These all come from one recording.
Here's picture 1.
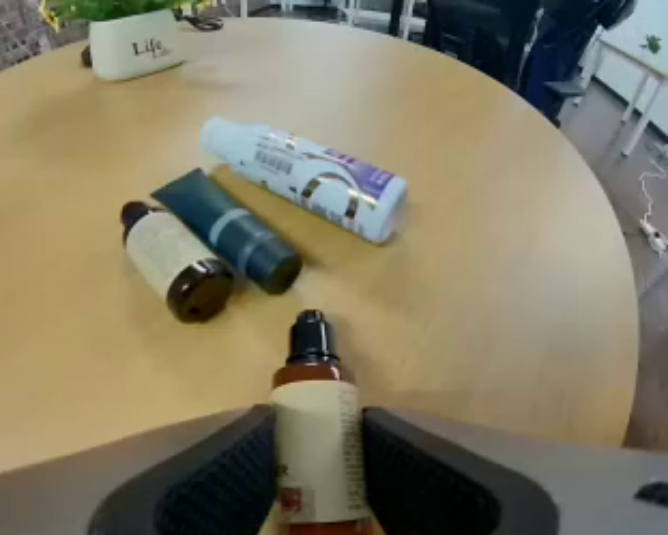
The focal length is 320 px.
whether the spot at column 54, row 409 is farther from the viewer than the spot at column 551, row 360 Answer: No
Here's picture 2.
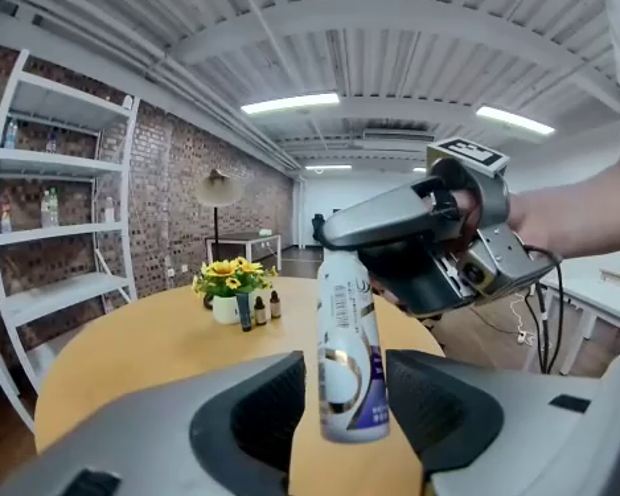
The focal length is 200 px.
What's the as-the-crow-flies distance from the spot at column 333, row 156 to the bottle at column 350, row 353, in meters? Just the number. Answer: 5.855
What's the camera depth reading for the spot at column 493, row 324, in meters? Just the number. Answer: 1.584
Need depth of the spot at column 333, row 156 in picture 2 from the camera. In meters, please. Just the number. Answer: 5.292
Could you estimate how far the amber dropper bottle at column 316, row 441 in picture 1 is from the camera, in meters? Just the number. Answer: 0.099
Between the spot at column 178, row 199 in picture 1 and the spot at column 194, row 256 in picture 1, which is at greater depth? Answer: spot at column 178, row 199 in picture 1
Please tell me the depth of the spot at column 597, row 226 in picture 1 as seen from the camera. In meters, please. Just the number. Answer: 0.224
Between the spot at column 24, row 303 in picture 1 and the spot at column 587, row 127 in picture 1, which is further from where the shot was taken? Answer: spot at column 587, row 127 in picture 1
